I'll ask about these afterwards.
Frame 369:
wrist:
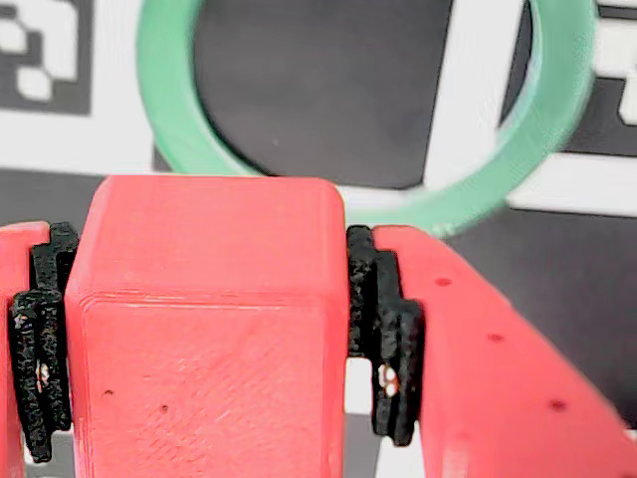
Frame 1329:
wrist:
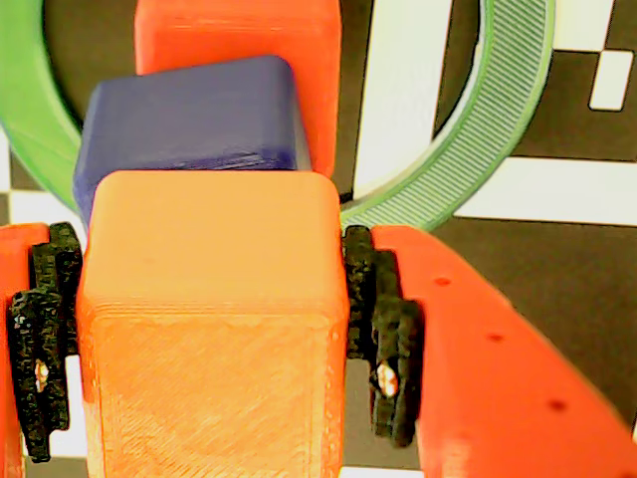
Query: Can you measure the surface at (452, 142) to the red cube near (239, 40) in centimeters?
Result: 4.3
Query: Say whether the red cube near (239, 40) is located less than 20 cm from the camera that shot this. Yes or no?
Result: yes
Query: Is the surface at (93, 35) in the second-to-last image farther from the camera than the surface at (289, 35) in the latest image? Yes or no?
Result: yes
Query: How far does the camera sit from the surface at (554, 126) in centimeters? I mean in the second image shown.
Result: 11.4
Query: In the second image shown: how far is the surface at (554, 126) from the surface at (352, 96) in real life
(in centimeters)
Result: 3.6
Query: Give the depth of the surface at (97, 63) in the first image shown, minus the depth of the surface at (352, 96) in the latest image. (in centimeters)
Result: 3.5
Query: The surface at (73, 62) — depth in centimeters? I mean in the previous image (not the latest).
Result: 15.1
